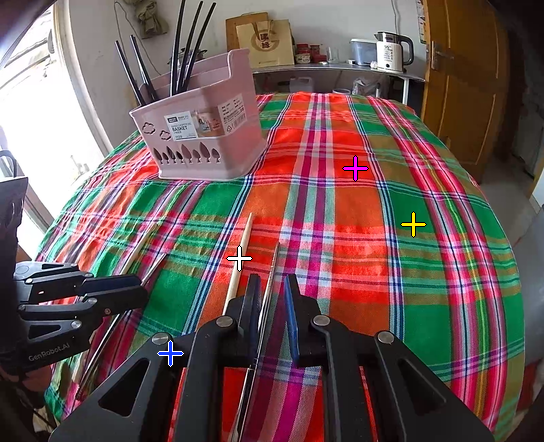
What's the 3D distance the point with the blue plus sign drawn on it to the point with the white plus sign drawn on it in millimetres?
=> 98 mm or so.
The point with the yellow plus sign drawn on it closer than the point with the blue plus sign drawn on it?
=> No.
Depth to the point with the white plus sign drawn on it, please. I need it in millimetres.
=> Estimated at 154 mm.
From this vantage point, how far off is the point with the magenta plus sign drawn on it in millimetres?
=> Around 206 mm.
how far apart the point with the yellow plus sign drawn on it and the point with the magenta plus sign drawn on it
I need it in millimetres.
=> Around 89 mm, point to point.
